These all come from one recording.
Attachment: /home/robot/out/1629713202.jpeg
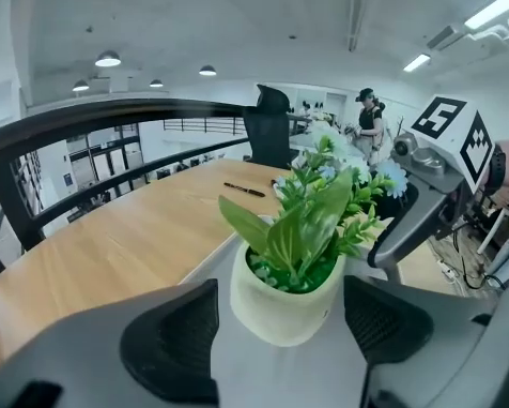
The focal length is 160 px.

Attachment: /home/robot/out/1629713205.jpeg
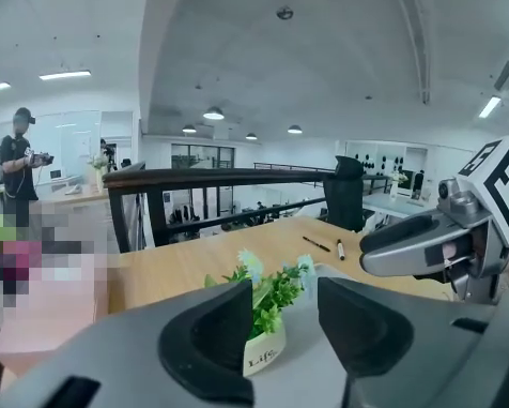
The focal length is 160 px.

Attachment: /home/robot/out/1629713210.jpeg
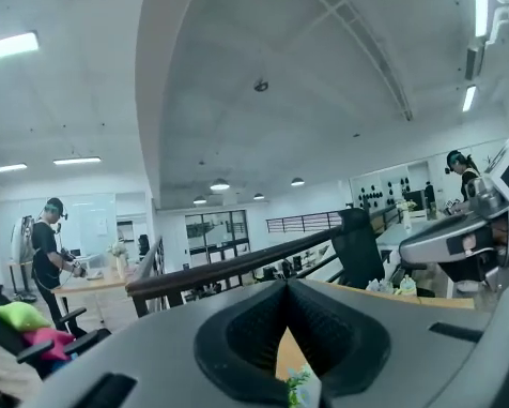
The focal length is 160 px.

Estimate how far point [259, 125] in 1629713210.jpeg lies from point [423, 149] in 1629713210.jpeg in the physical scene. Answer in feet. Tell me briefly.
Close to 16.3 feet.
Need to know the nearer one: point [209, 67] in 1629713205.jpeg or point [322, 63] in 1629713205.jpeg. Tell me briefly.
Point [322, 63] in 1629713205.jpeg is in front.
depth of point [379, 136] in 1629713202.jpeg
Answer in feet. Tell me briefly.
It's 5.4 feet away.
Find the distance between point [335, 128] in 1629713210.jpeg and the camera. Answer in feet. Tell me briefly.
It's roughly 13.7 feet from the lens.
